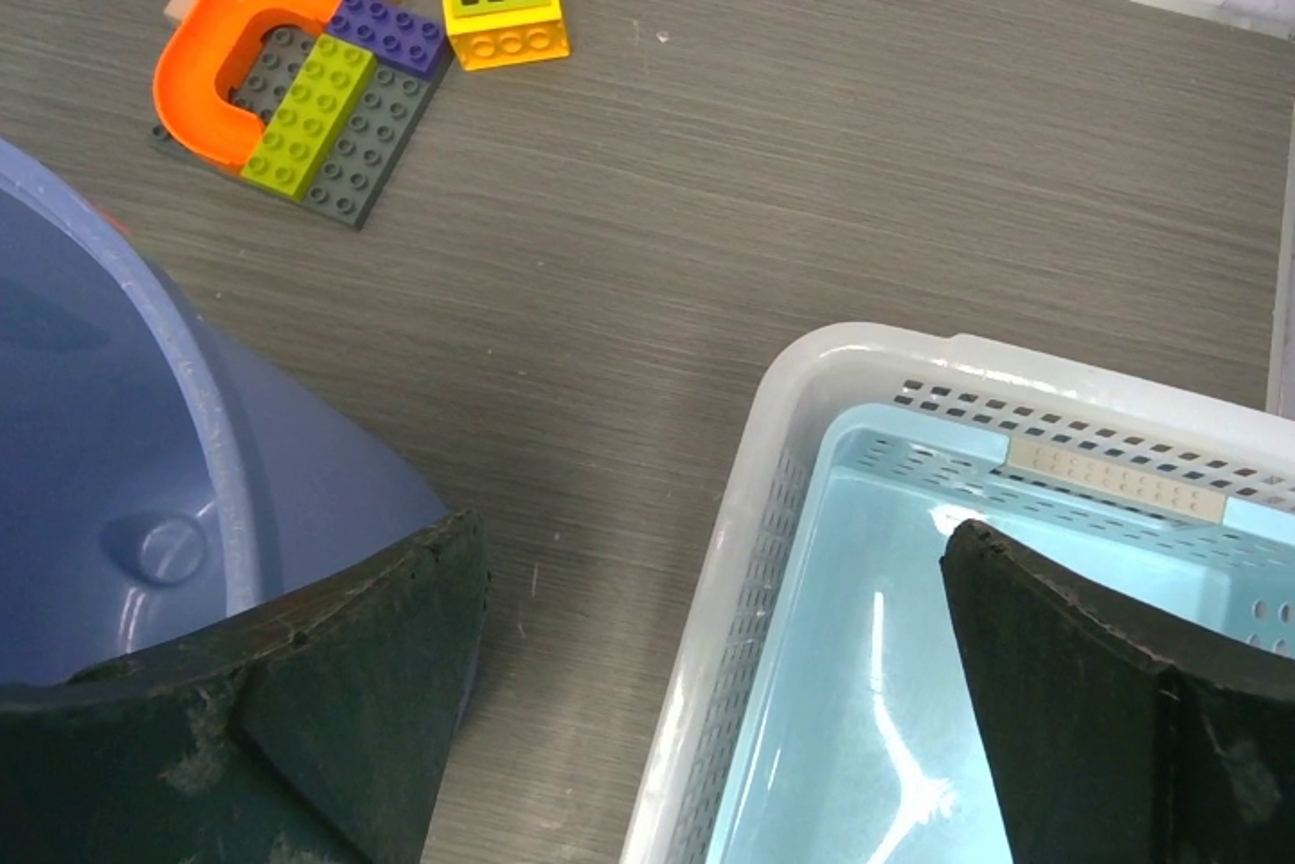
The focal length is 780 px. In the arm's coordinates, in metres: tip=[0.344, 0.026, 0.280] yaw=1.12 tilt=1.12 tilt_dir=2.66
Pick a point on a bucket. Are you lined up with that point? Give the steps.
Bucket: pixel (87, 414)
Where the gripper would land if it went straight down: (697, 581)
Gap right in the image ≈ -0.248 m
Gap up in the image ≈ 0.070 m
Image right, in the arm's axes = (cos(yaw), sin(yaw)) = (cos(1.12), sin(1.12)) = (0.436, 0.900)
Image up, in the arm's axes = (-sin(yaw), cos(yaw)) = (-0.900, 0.436)
Move = gap right * image right + gap up * image up = -0.248 * (0.436, 0.900) + 0.070 * (-0.900, 0.436) = (-0.171, -0.193) m
New position = tip + move = (0.344, 0.026) + (-0.171, -0.193) = (0.173, -0.167) m
Distance to move = sqrt((-0.171)^2 + (-0.193)^2) = 0.258 m
Lined up (within 0.02 m)? 0.258 >= 0.02, so no
